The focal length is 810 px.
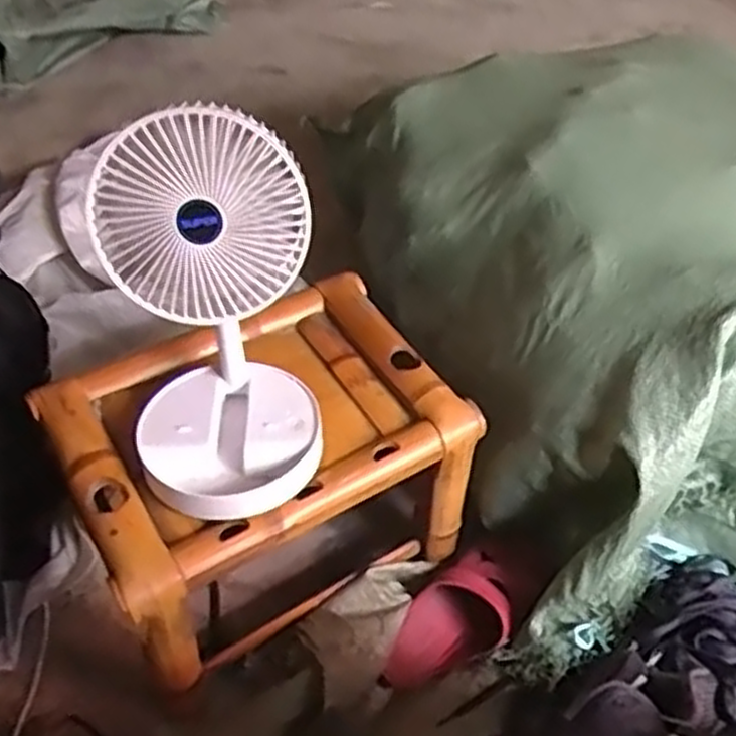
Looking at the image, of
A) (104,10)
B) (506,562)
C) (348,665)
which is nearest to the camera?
(348,665)

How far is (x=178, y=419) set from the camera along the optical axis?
73.9 cm

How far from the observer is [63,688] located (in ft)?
2.764

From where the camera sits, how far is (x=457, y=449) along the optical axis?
78.0cm

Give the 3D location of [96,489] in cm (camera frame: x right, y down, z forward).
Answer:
(-23.3, 10.4, 69.1)

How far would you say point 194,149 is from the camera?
23.38 inches

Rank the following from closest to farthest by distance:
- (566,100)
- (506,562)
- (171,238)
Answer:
1. (171,238)
2. (506,562)
3. (566,100)

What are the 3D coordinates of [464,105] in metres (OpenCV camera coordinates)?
(0.127, -0.348, 1.065)

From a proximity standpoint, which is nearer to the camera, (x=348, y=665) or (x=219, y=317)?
(x=219, y=317)

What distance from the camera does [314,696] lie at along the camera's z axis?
752 millimetres

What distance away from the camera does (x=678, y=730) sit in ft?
1.676

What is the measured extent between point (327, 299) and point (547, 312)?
9.51 inches

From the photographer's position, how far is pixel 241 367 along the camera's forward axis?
0.765 meters

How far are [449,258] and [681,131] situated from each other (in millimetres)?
297

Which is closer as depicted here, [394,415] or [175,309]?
[175,309]

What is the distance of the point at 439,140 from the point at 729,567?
604mm

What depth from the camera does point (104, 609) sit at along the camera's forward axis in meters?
0.883

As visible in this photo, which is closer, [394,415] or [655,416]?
[655,416]

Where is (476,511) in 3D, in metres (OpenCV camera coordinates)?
(0.118, 0.156, 0.881)

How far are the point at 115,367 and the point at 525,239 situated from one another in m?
0.455

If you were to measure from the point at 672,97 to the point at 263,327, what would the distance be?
21.82 inches

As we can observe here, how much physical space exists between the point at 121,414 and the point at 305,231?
284 millimetres

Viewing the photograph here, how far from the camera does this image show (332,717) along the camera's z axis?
0.739 metres
